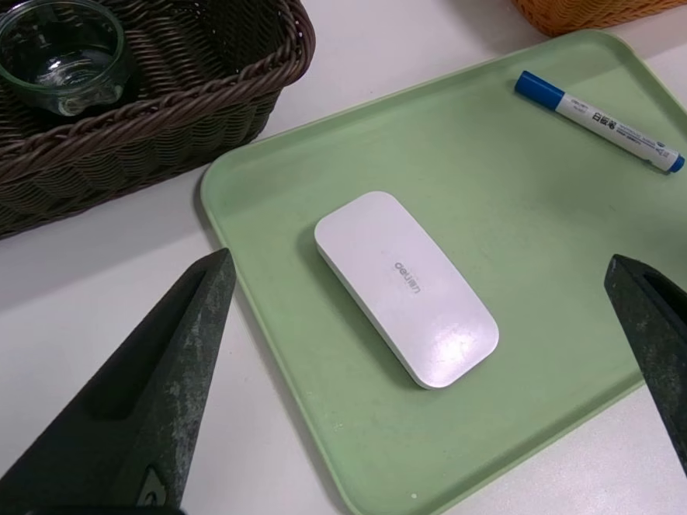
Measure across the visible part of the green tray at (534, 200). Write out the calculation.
True size: about 26.9 cm
Opposite edges: (395, 94), (597, 412)
Size in the image = sqrt((597 - 395)^2 + (412 - 94)^2) = 377 px
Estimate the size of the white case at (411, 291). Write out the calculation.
True size: about 12.8 cm
Opposite edges: (346, 205), (469, 369)
Size in the image = sqrt((469 - 346)^2 + (369 - 205)^2) = 205 px
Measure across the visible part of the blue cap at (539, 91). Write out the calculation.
True size: about 3.8 cm
Opposite edges: (517, 79), (559, 102)
Size in the image = sqrt((559 - 517)^2 + (102 - 79)^2) = 48 px
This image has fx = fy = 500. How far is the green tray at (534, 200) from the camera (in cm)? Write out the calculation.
Distance from the camera = focal length * true size / size in the image = 500 * 26.9 / 377 = 35.7 cm
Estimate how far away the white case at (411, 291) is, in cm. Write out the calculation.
Distance from the camera = focal length * true size / size in the image = 500 * 12.8 / 205 = 31.2 cm
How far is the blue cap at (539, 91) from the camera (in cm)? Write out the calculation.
Distance from the camera = focal length * true size / size in the image = 500 * 3.8 / 48 = 39.6 cm
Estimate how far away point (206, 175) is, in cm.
33.7
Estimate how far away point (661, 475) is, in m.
0.30
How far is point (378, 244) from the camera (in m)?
0.31
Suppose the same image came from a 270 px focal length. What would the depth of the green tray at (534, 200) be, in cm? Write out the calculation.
Distance from the camera = focal length * true size / size in the image = 270 * 26.9 / 377 = 19.3 cm
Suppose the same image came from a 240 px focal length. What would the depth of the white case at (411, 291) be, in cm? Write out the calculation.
Distance from the camera = focal length * true size / size in the image = 240 * 12.8 / 205 = 15.0 cm
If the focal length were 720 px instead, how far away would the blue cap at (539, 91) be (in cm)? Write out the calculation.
Distance from the camera = focal length * true size / size in the image = 720 * 3.8 / 48 = 57.0 cm
